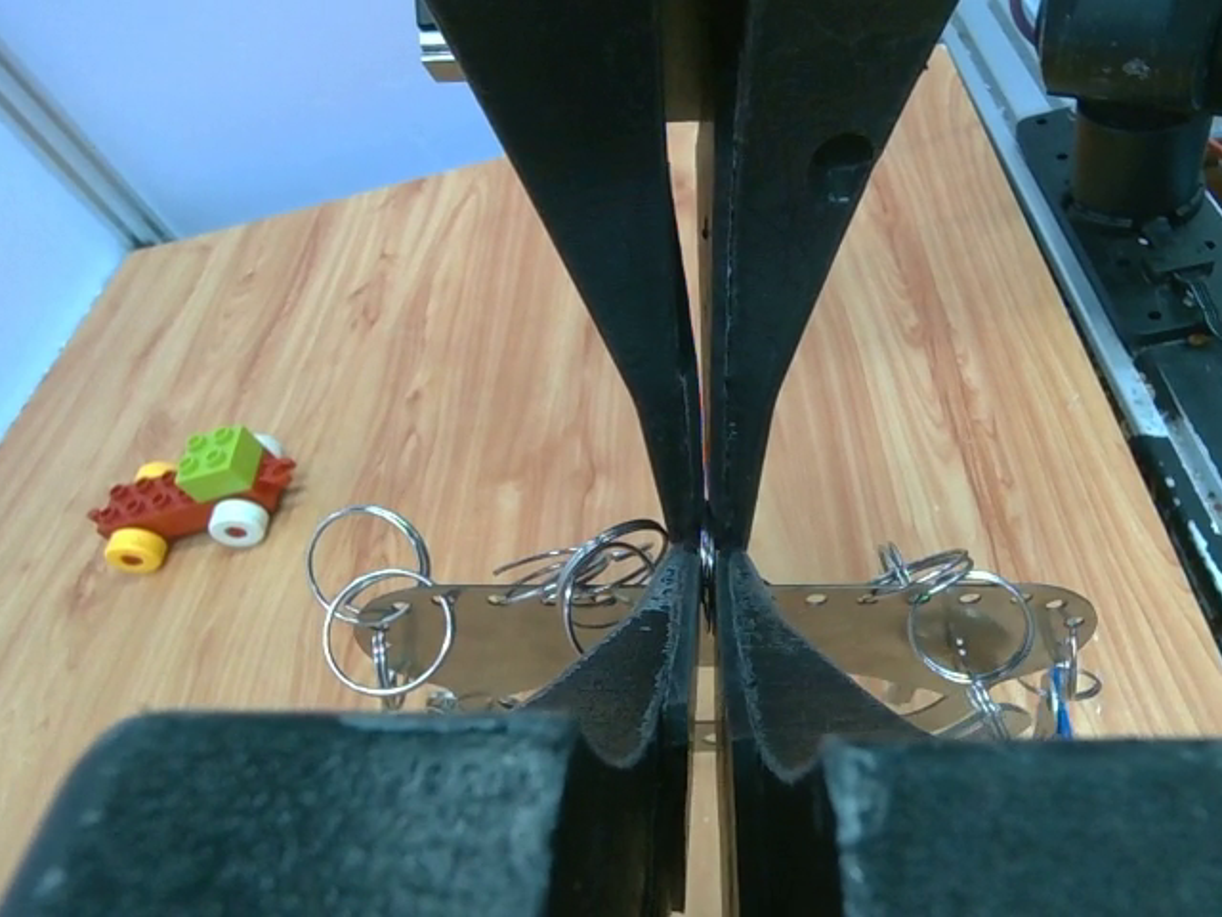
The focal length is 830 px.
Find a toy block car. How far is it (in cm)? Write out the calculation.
Pixel: (153, 514)
Edge pixels: (95, 528), (290, 472)
Size in pixels = sqrt((290 - 95)^2 + (528 - 472)^2) = 203 px
True size ≈ 11.2 cm
Depth = focal length * true size / size in pixels = 830 * 11.2 / 203 = 45.8 cm
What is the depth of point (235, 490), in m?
0.439
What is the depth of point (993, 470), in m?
0.367
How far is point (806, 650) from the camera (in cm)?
9.8
